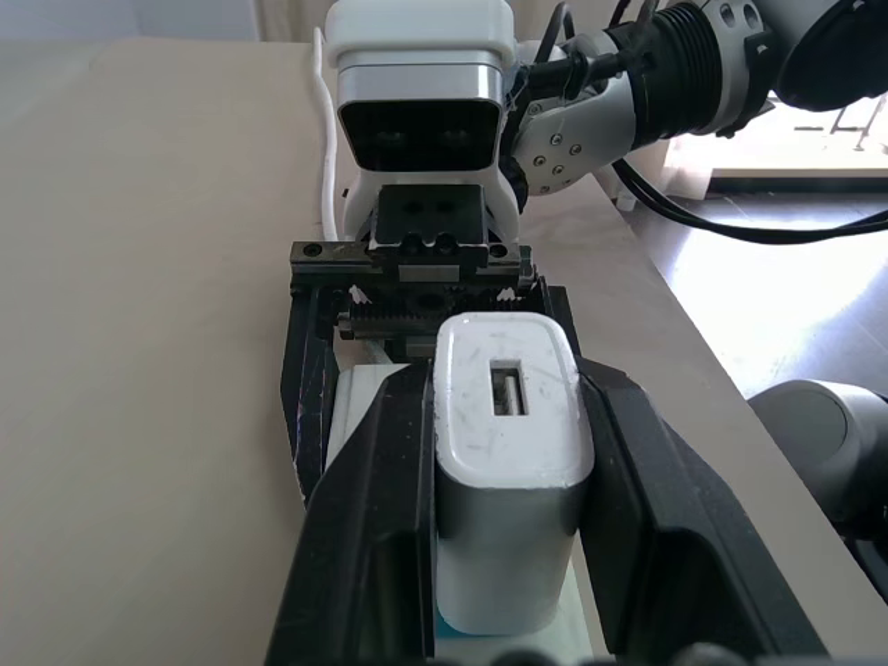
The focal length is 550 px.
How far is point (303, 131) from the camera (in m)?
0.392
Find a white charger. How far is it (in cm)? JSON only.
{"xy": [505, 458], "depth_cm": 7.4}
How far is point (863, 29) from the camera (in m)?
0.218
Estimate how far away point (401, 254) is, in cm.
15.9
